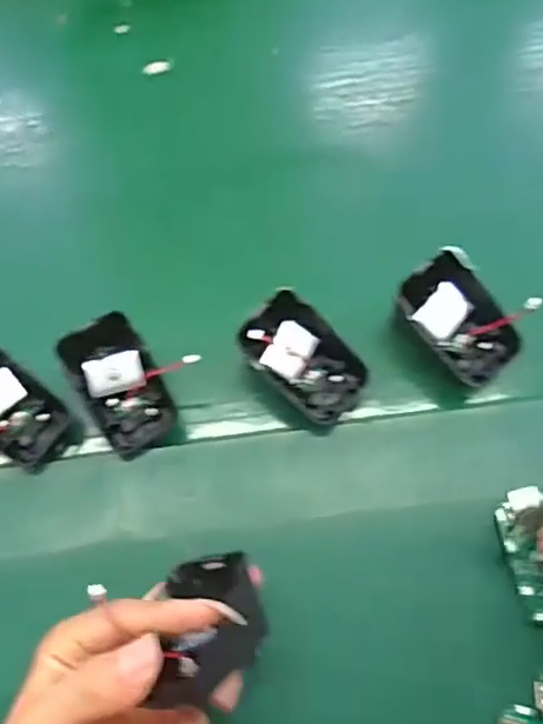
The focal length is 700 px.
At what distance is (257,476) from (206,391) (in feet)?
1.407

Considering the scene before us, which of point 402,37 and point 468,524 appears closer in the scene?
point 468,524

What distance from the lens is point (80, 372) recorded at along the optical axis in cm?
37.2

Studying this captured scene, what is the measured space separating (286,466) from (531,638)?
5.75 inches

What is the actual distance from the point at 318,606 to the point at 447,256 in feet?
0.646

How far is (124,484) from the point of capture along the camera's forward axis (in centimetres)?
36.6

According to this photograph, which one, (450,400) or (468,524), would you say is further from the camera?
(450,400)

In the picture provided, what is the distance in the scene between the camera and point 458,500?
36.2 centimetres

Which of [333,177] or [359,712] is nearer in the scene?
[359,712]

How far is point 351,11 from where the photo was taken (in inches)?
24.97

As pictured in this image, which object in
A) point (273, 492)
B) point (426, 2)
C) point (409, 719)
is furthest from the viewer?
point (426, 2)

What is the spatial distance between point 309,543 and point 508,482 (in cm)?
10.6

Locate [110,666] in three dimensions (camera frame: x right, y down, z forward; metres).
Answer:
(-0.058, 0.111, 0.240)

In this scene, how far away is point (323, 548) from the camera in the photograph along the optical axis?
0.363 metres

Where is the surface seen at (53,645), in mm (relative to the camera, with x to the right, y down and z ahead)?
(-91, 118, 275)

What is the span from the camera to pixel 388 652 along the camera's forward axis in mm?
340

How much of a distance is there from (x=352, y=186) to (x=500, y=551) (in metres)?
0.450

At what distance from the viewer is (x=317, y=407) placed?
1.244 feet

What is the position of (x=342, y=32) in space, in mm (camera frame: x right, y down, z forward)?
(59, -280, 646)

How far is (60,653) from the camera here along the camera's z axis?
0.897 feet

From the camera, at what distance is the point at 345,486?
373 mm

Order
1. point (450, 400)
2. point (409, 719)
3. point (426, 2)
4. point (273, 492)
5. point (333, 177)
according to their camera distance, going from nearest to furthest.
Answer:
point (409, 719), point (273, 492), point (450, 400), point (426, 2), point (333, 177)

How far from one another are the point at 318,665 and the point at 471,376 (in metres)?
0.171
